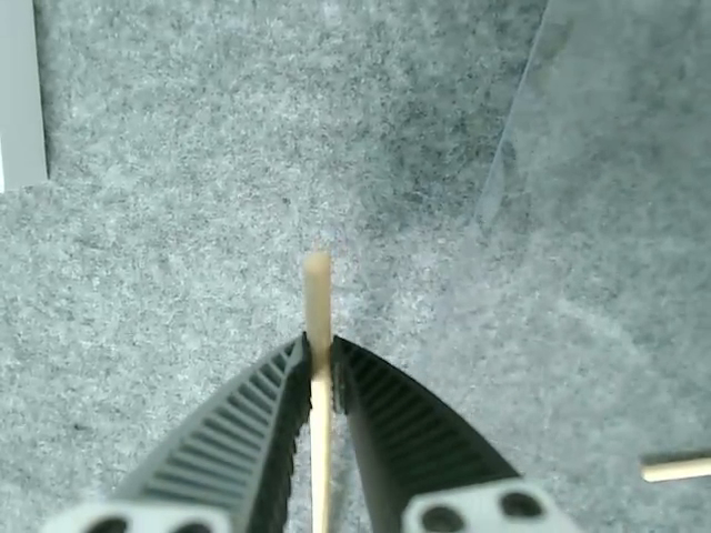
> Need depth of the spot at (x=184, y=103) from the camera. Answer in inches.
About 6.4 inches.
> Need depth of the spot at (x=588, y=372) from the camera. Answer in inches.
About 7.2 inches.
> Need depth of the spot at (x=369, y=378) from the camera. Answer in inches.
About 4.5 inches.
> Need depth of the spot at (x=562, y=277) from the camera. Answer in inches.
About 6.7 inches.
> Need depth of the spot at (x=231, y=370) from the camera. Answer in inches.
About 7.6 inches.
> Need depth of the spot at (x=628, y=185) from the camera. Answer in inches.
About 6.3 inches.
